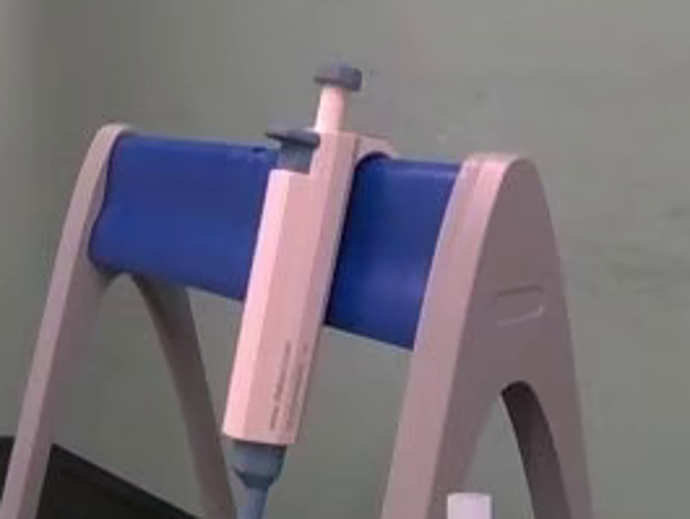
what depth is the spot at column 178, row 460 at
Report lengths in inches.
Answer: 48.5in
Estimate how far from the lens the spot at column 274, row 473 is. Report lengths in inches.
Answer: 15.4in
Please determine how far apart the spot at column 563, row 384 and the spot at column 425, row 489 are. Report lengths in inches.
Answer: 2.9in
The spot at column 563, row 384 — depth, in inches?
Answer: 14.9in
Please report the distance between the lens and the spot at column 105, row 50. Report lengths in inches.
Answer: 48.8in
Estimate how far from the lens the spot at column 165, row 382 is. Report lengths in inches.
Answer: 48.3in
Can you estimate how far the spot at column 165, row 382 is from the spot at column 274, row 473, in inches?
Answer: 33.8in
distance from camera to the spot at column 477, row 43, in inches?
Answer: 32.7in
